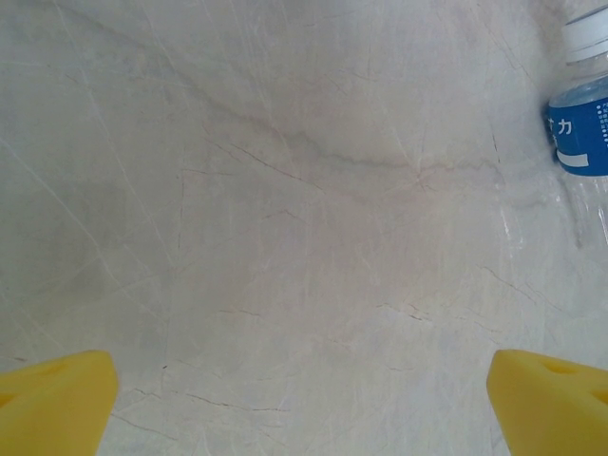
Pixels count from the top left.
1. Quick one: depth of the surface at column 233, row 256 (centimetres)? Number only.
13.7
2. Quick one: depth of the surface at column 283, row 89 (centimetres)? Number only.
14.6
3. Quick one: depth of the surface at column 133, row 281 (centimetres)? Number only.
12.0
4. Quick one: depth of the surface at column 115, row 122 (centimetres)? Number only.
11.6
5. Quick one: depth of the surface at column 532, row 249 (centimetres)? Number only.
24.1
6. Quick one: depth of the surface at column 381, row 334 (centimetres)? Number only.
17.5
